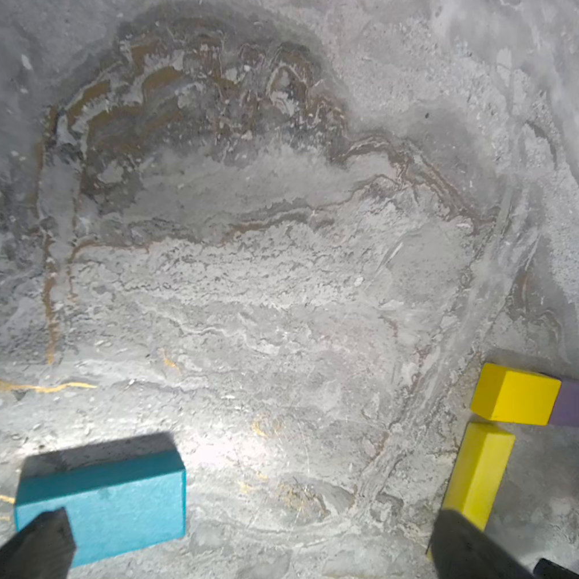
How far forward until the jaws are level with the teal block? 3.5 cm
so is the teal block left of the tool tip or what yes
